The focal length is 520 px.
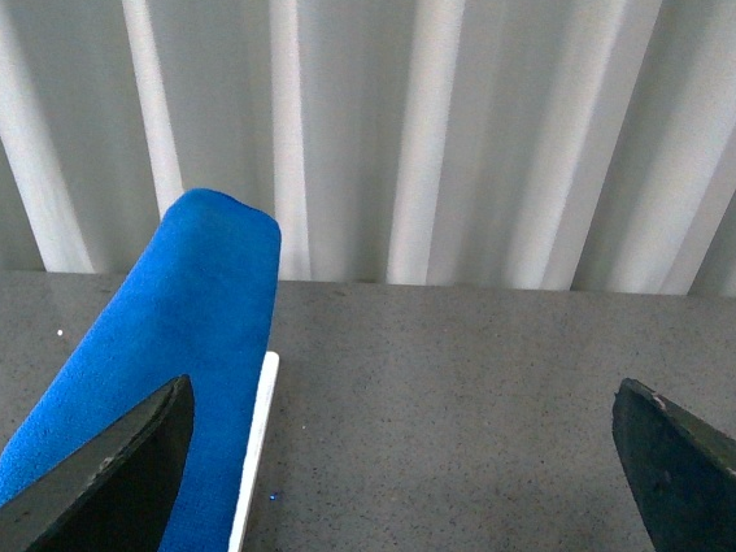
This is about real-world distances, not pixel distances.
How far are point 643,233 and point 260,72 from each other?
49.7 cm

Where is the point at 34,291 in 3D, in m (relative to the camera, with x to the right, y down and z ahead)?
(-0.407, 0.019, 0.614)

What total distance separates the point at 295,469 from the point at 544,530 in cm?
19.4

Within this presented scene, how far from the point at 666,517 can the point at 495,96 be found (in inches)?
21.55

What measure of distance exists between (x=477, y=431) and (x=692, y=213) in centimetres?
38.8

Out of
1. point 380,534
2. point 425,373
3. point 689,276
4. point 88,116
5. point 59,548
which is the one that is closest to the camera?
point 59,548

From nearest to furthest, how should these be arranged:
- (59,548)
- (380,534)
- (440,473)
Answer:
(59,548) → (380,534) → (440,473)

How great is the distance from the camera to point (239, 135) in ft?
1.962

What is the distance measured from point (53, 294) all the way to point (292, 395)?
0.346 m

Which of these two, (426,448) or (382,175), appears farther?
(382,175)

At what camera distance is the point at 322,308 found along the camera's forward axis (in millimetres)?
622

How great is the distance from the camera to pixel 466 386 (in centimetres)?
51.1

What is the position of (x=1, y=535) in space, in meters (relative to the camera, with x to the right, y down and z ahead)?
(-0.044, 0.031, 0.059)

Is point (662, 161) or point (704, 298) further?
point (704, 298)

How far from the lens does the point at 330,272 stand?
2.193 ft

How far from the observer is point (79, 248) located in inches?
25.00

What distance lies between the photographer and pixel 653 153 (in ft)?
2.001

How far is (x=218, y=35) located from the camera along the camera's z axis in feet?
1.743

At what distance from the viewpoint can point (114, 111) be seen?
57.9 cm

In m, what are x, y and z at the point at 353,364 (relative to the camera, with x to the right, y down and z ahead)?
(-0.015, 0.091, 0.531)

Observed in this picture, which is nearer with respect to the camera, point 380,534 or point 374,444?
point 380,534

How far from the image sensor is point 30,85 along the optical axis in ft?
1.729

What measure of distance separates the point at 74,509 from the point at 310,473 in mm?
368
